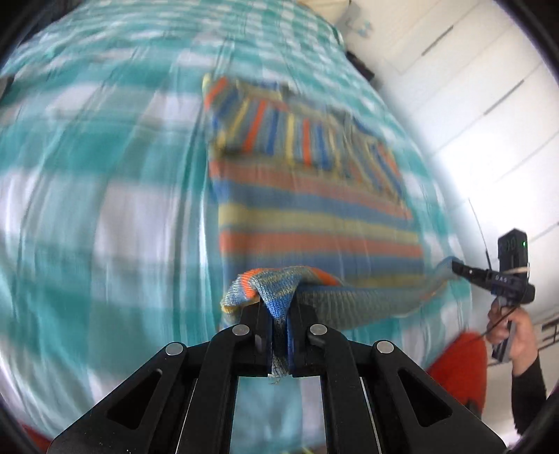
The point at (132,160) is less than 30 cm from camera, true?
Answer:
yes
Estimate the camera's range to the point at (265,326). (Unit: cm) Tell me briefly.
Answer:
In camera coordinates, the point at (265,326) has a depth of 8.0 cm.
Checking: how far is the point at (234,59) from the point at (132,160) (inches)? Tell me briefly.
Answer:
The 3D distance between the point at (234,59) and the point at (132,160) comes to 13.3 in.
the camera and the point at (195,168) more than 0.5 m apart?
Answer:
no
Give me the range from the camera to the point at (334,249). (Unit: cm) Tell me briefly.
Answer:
The z-distance from the camera to the point at (334,249) is 24.5 cm.
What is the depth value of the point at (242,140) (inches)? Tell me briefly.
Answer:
The point at (242,140) is at a depth of 9.9 in.
